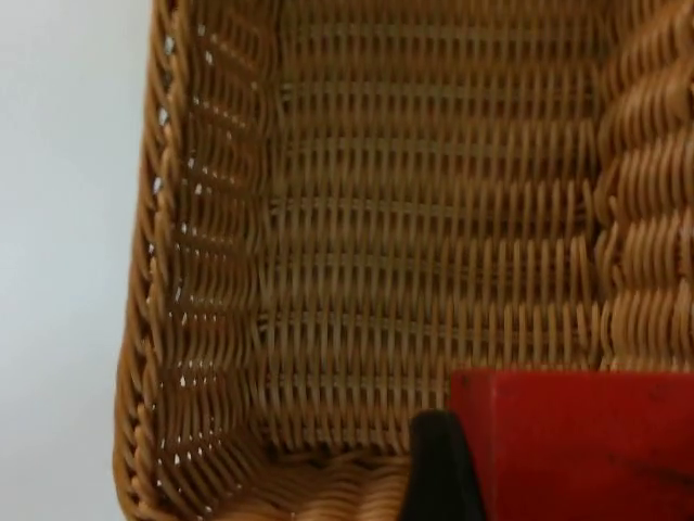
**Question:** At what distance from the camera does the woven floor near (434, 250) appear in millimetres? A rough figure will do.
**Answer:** 264 mm

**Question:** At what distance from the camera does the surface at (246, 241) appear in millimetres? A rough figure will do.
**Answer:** 265 mm

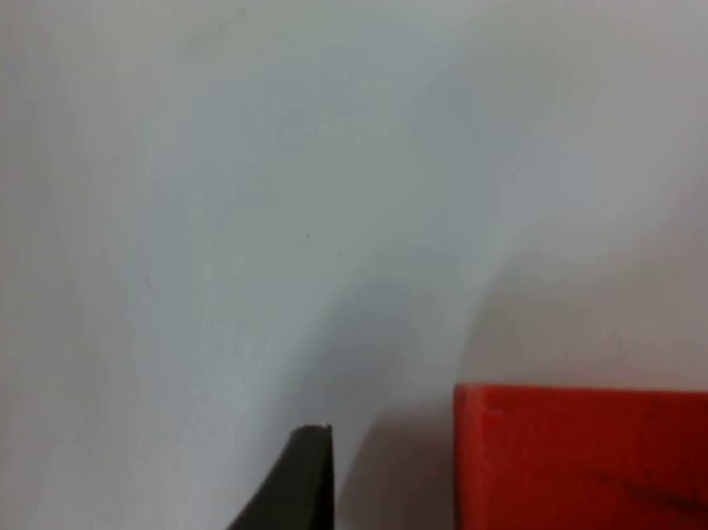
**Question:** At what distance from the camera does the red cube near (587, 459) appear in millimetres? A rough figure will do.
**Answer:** 82 mm

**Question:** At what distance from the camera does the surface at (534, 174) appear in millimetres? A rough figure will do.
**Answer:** 140 mm

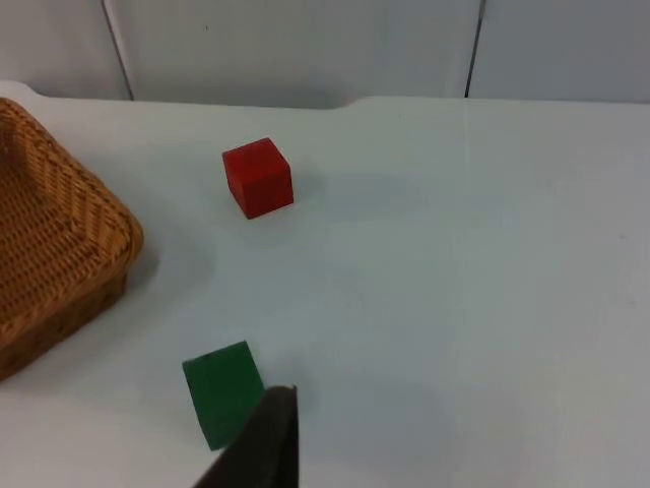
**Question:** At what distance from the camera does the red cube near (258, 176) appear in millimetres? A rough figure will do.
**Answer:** 561 mm

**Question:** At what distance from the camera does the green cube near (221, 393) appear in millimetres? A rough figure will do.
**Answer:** 425 mm

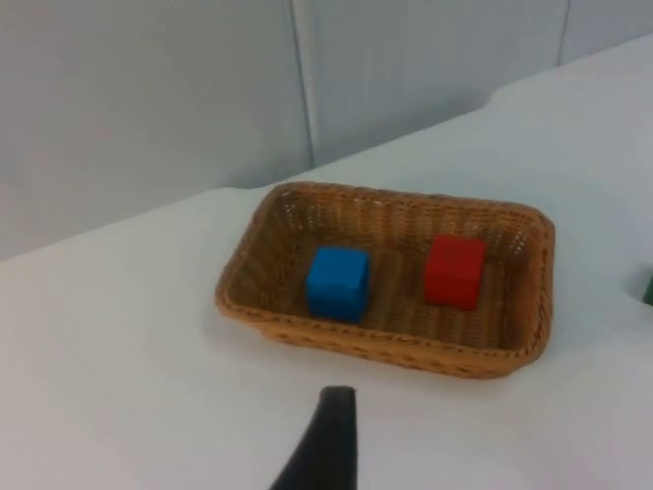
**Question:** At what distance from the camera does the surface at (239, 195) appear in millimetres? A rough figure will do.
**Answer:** 770 mm

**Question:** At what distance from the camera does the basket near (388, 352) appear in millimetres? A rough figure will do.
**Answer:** 563 mm

